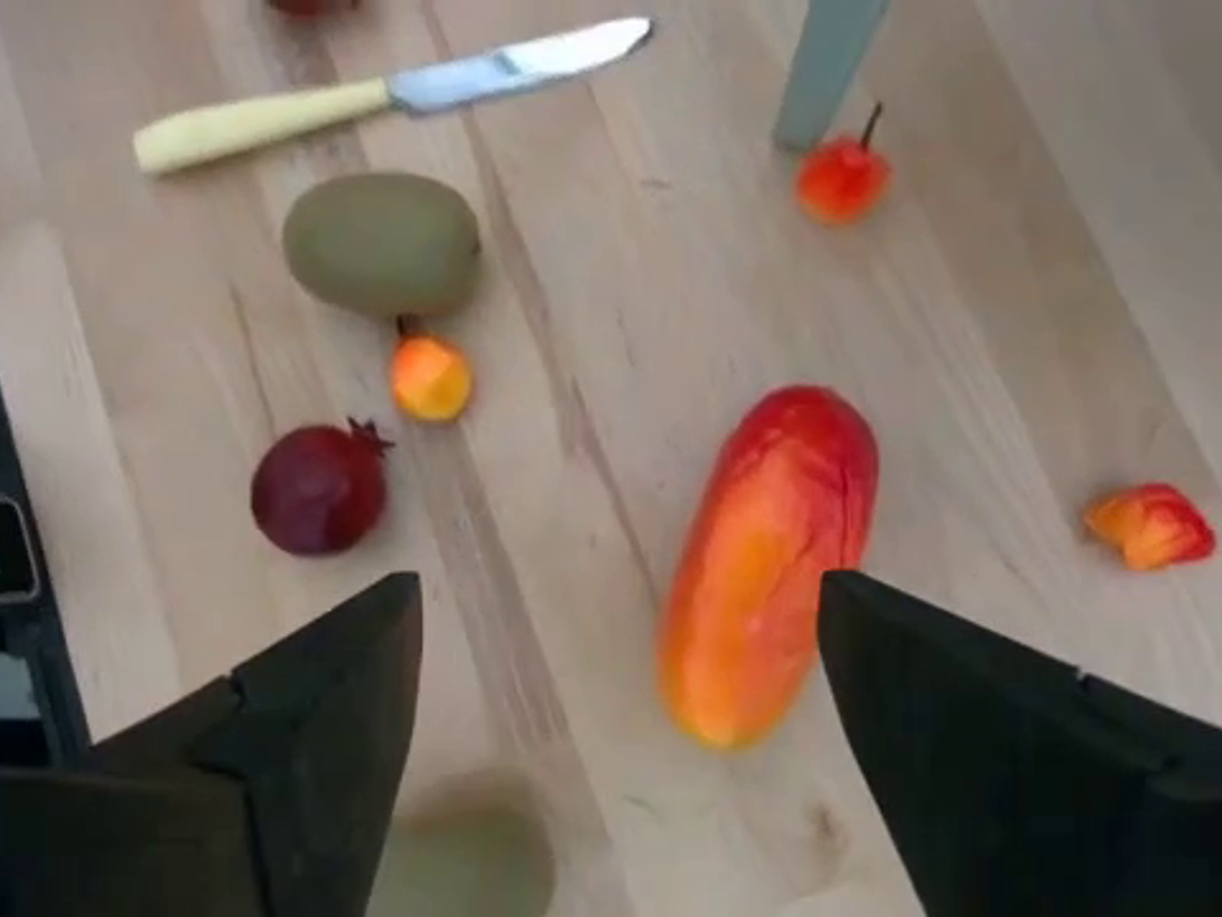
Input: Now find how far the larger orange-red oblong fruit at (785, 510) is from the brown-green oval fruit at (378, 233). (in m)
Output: Estimated: 0.163 meters.
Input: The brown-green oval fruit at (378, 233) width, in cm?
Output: Looks like 4.9 centimeters.
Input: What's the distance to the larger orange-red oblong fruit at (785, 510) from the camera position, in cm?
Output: Estimated at 24.1 centimeters.
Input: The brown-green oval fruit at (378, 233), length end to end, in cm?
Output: Approximately 7.0 centimeters.
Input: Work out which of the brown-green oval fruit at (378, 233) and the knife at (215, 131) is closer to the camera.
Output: Pretty sure it's the brown-green oval fruit.
